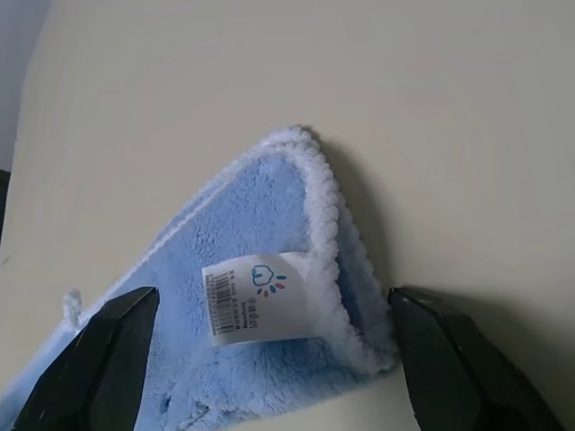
The white printed label @ (258, 298) less wide than 0.01 meters? Return a boolean.
false
Estimate how far from the lens the white printed label @ (258, 298) is.
The camera is separated from the white printed label @ (258, 298) by 0.107 meters.
